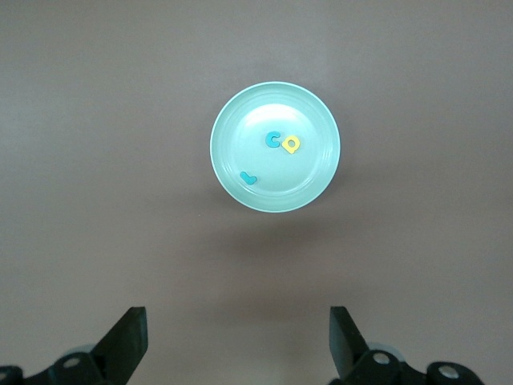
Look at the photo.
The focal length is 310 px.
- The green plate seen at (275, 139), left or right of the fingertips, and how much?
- Right by 3.5 cm
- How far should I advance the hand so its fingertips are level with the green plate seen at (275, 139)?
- 33.3 cm
